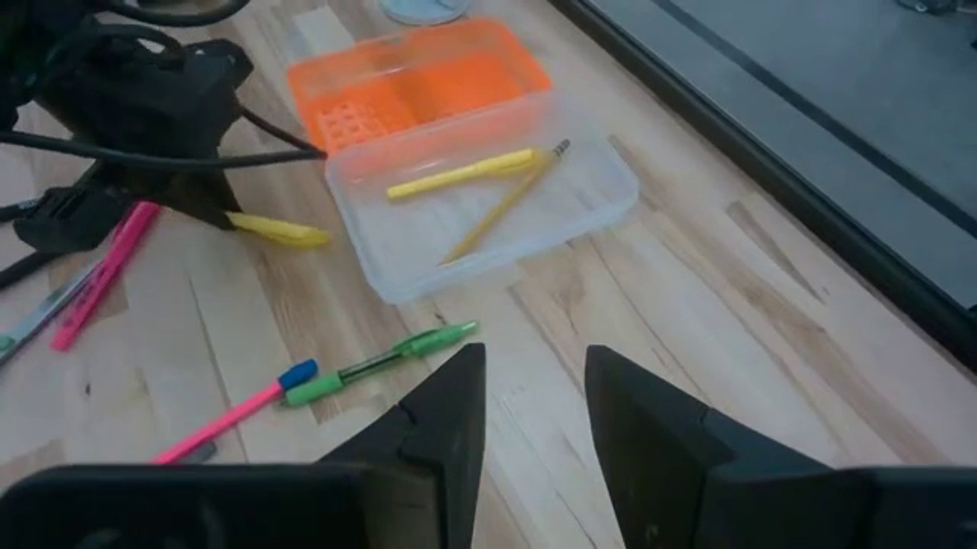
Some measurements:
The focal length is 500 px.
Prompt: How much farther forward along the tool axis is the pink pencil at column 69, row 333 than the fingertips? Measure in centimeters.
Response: Around 20.4 cm forward.

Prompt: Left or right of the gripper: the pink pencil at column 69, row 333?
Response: Pretty sure it's left.

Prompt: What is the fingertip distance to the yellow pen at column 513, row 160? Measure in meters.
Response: I estimate 0.331 m.

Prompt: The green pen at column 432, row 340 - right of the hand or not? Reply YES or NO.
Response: NO

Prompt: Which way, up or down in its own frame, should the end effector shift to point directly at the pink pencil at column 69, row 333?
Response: Move down.

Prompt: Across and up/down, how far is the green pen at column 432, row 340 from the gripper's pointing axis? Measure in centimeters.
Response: Go 5.0 cm to the left and 10.3 cm down.

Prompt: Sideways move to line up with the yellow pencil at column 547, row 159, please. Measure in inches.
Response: Roughly 1.5 in to the right.

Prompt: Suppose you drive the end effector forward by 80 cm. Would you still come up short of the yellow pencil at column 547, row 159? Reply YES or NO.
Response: NO

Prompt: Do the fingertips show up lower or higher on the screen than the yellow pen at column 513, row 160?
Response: In the camera image, the fingertips appear lower than the yellow pen at column 513, row 160.

